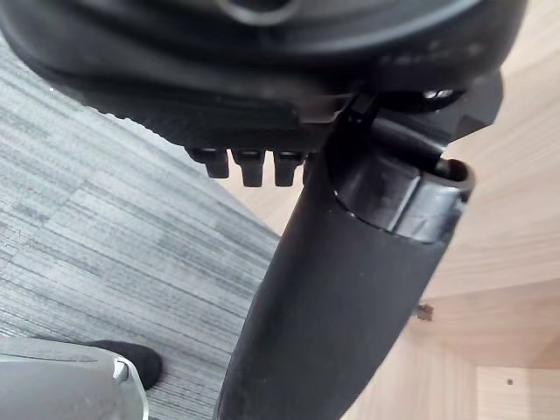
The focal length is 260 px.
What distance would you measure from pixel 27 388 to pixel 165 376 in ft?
1.00

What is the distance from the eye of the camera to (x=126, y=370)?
22.2 centimetres

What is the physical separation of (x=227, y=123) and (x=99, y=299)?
480 millimetres

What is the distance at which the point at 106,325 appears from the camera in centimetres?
41.0

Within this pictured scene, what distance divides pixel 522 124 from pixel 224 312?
0.49m

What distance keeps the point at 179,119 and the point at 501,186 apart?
32.5 centimetres

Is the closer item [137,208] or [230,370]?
[230,370]

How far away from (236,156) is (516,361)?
2.375 feet

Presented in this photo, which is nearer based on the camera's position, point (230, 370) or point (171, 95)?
point (171, 95)

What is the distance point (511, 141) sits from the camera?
241 millimetres

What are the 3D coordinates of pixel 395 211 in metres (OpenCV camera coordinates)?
(0.016, -0.002, 0.041)

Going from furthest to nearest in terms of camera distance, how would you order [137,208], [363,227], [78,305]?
[137,208] → [78,305] → [363,227]

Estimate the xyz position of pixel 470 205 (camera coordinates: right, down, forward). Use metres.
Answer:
(0.208, -0.021, 0.302)

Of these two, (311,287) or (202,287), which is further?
(202,287)

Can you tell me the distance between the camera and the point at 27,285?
1.259ft

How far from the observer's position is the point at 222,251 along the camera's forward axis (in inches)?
21.06

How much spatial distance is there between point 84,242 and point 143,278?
10.8 cm

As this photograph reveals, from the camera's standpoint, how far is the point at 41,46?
0.125ft

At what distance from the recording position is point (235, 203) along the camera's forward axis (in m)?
0.59

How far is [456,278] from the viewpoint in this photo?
38.9 centimetres

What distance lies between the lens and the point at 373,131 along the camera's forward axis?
0.05m

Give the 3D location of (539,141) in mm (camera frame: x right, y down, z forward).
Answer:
(222, -73, 230)

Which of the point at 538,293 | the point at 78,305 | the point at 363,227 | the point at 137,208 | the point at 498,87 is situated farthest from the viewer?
the point at 137,208
